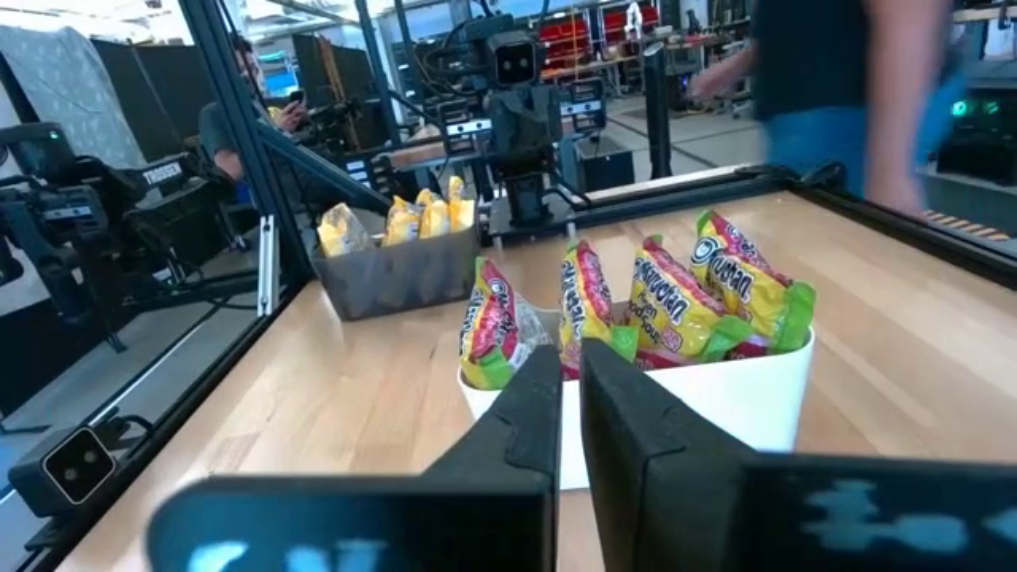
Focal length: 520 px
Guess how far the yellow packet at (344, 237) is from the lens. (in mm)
582

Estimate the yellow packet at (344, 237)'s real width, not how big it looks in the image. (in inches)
2.0

